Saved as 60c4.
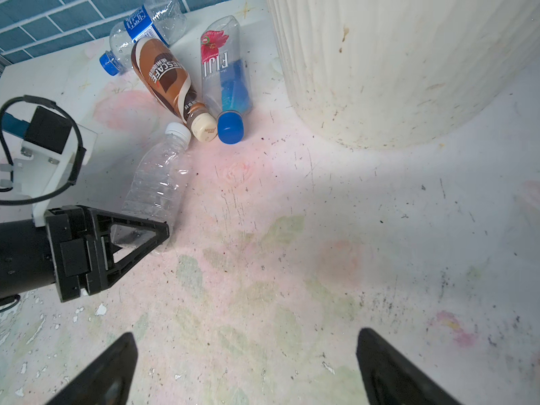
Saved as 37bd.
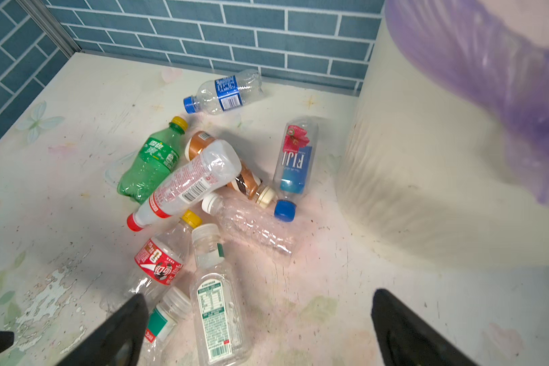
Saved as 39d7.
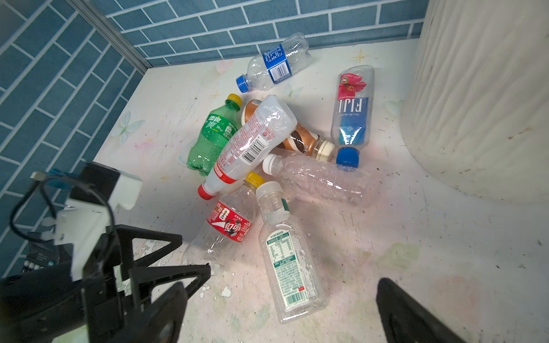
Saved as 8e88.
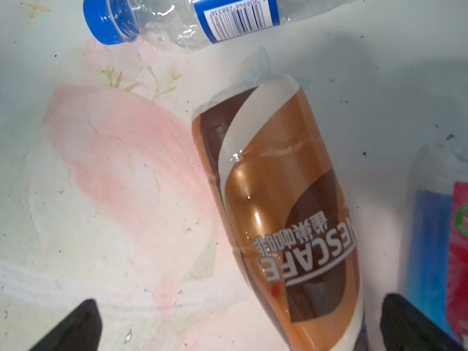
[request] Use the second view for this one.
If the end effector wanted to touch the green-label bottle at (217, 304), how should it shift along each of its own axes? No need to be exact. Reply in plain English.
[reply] Seen from the gripper's frame, the fingertips reach the green-label bottle at (217, 304) by moving 5 centimeters to the left, 17 centimeters down and 12 centimeters forward.
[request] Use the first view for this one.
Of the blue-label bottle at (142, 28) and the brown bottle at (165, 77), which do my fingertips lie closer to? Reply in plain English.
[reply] In the comparison of the blue-label bottle at (142, 28) and the brown bottle at (165, 77), the gripper's nearest is the brown bottle.
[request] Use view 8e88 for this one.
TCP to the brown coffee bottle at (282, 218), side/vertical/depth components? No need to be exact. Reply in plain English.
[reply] The move that takes the tool tip to the brown coffee bottle at (282, 218), in its own frame, is 2 centimeters to the right, 1 centimeter up and 3 centimeters forward.
